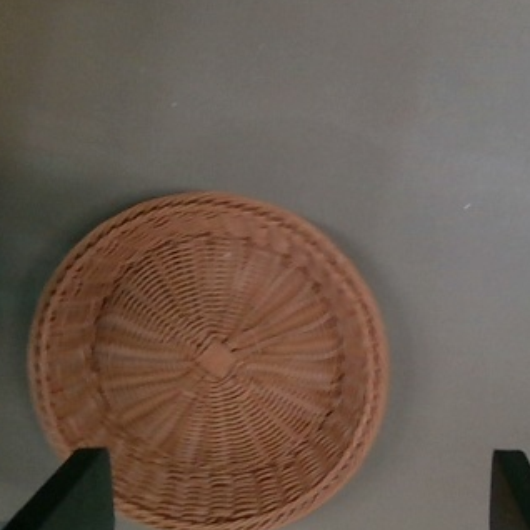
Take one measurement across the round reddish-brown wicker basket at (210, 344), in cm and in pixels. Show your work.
Real size ~ 29.0 cm
Opposite edges: (82, 240), (341, 485)
Size in pixels = sqrt((341 - 82)**2 + (485 - 240)**2) = 357 px
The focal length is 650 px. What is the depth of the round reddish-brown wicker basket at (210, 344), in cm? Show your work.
Depth = focal length * real size / size in pixels = 650 * 29.0 / 357 = 52.8 cm
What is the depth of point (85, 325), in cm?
55.6
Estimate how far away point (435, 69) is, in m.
0.55
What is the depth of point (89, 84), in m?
0.55
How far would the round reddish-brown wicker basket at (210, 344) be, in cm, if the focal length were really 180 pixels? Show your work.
Depth = focal length * real size / size in pixels = 180 * 29.0 / 357 = 14.6 cm
